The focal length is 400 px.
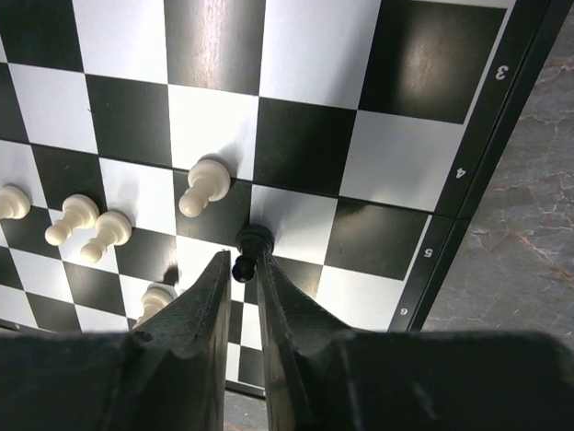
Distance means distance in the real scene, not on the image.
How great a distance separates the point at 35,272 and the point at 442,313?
8.08 inches

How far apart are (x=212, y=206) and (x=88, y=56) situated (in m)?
0.069

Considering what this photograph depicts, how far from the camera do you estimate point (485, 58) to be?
0.114 m

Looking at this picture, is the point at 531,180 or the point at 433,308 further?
the point at 433,308

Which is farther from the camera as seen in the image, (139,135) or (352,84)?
(139,135)

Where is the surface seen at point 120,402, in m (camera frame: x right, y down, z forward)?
(-0.014, 0.016, 0.032)

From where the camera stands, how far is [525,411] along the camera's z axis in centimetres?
3.2

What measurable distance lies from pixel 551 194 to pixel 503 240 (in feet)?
0.078

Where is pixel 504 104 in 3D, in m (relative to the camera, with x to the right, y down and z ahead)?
(0.062, -0.032, 0.119)

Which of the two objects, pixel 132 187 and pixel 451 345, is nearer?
pixel 451 345

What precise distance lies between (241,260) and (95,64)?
8.6 centimetres

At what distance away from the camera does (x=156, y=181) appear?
0.153m

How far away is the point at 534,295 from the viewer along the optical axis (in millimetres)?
174

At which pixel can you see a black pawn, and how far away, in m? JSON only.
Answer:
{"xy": [254, 241], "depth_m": 0.154}

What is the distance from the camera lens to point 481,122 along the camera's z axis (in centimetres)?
12.3

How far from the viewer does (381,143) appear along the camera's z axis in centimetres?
13.1

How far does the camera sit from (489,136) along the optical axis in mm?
126

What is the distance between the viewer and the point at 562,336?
0.184 metres
